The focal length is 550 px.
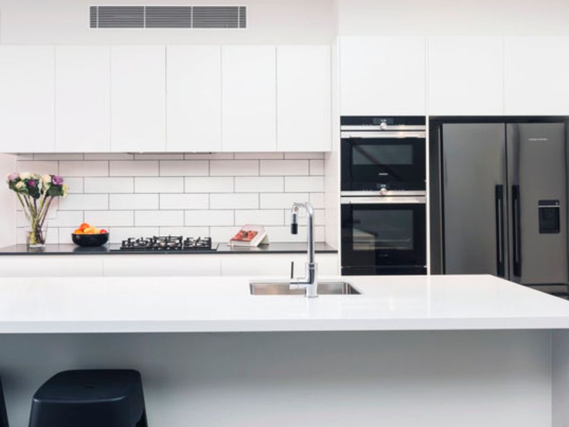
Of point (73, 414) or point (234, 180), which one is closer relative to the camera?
point (73, 414)

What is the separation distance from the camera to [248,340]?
1957mm

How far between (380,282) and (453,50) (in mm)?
2076

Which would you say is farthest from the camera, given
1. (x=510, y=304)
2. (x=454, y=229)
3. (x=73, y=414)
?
(x=454, y=229)

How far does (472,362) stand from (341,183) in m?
1.84

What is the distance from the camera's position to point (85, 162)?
408 centimetres

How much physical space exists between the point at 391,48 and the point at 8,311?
2925 mm

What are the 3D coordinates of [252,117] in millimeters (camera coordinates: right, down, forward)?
(-225, -675, 3823)

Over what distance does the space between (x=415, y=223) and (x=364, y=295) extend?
5.84ft

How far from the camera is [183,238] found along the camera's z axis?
13.6ft

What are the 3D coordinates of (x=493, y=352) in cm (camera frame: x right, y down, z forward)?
(75, 50, 202)

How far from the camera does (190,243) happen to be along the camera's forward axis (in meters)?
3.83

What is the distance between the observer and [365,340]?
6.51 feet

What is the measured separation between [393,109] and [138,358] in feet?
8.10

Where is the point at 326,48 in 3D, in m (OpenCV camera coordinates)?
(0.29, -1.16, 3.86)

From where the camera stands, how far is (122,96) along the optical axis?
3.73 meters

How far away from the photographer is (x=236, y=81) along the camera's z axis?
381cm

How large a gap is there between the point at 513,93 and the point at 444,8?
740 millimetres

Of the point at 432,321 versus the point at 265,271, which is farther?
the point at 265,271

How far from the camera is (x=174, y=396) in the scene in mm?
1958

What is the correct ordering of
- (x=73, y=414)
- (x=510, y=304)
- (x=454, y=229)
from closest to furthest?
(x=73, y=414)
(x=510, y=304)
(x=454, y=229)

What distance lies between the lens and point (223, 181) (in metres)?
4.20

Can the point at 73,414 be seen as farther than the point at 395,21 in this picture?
No
